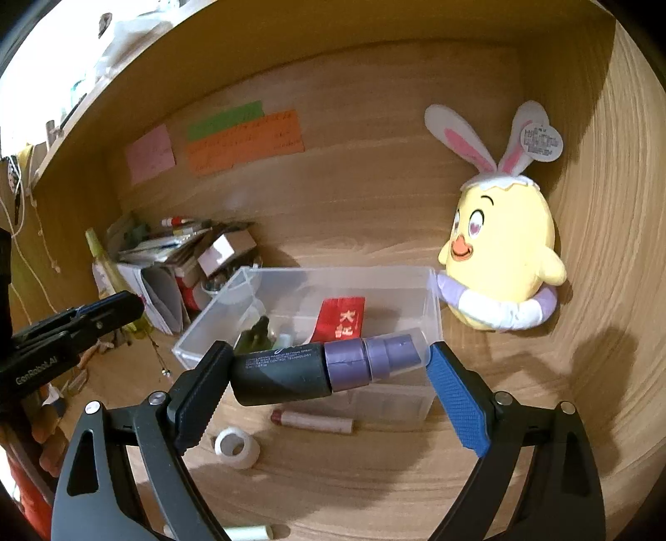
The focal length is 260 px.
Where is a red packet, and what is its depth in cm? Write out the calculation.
Location: (341, 316)
Endpoints: (316, 320), (362, 318)
Size in the image = √((362 − 316)² + (320 − 318)²) = 46 px
Physical size ≈ 5.5 cm
Depth = focal length × physical size ÷ size in the image = 260 × 5.5 ÷ 46 = 31.1 cm
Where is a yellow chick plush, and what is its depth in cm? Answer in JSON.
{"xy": [503, 265], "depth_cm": 20.2}
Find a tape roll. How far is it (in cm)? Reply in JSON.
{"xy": [246, 453], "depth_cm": 18.0}
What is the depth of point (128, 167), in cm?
38.5
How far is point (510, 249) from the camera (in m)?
0.195
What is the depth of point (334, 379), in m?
0.101
